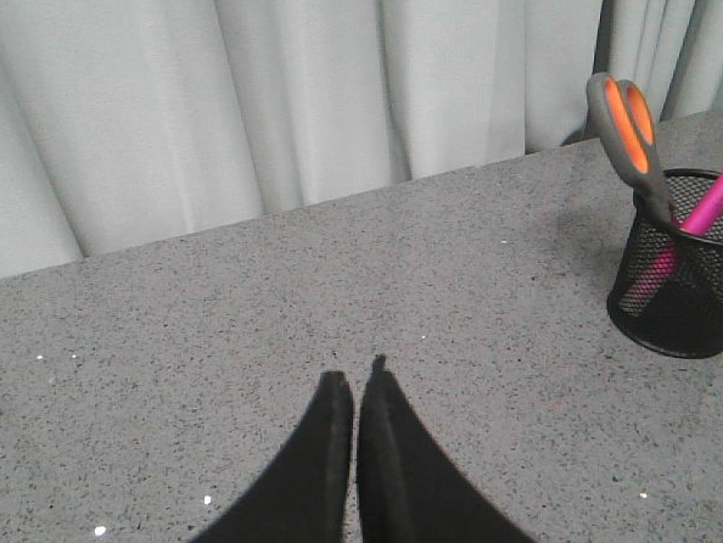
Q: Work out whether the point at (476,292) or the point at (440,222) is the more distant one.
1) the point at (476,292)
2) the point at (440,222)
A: 2
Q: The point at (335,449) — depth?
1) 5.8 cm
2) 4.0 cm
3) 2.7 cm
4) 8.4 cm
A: 4
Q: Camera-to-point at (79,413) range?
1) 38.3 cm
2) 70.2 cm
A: 1
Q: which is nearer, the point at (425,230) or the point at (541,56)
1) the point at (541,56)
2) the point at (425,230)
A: 2
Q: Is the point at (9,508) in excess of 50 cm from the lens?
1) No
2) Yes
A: 1
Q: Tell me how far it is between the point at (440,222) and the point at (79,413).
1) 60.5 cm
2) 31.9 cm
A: 2
